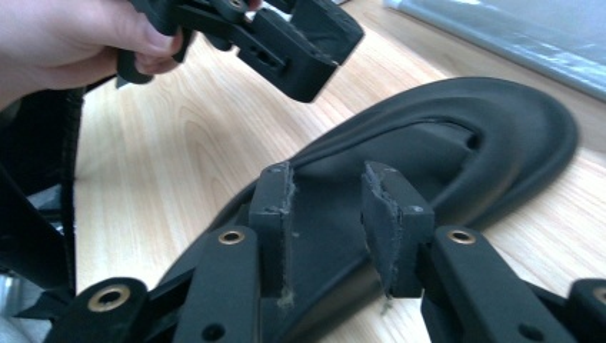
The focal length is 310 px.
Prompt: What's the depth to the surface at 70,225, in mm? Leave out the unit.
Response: 286

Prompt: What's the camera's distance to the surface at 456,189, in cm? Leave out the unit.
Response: 15.3

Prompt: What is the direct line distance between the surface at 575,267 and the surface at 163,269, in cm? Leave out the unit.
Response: 24.5

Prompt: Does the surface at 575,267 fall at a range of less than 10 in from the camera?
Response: yes

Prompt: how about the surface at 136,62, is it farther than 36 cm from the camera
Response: no

